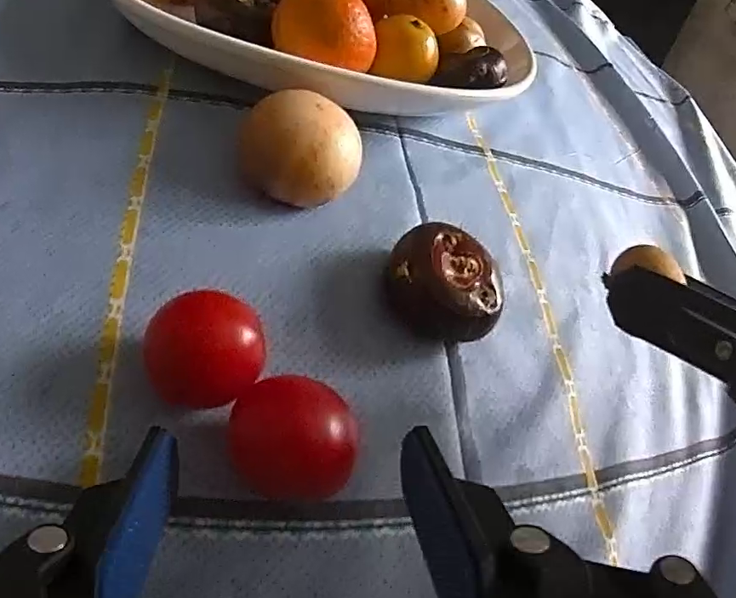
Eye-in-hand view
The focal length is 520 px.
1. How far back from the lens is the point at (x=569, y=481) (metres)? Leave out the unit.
0.16
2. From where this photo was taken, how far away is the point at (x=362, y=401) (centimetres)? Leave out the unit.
15
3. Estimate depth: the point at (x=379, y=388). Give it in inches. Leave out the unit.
6
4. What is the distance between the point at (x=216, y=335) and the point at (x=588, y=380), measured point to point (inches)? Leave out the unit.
6
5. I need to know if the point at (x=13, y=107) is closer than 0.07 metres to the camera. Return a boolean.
False
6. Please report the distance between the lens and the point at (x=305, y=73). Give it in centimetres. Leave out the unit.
18
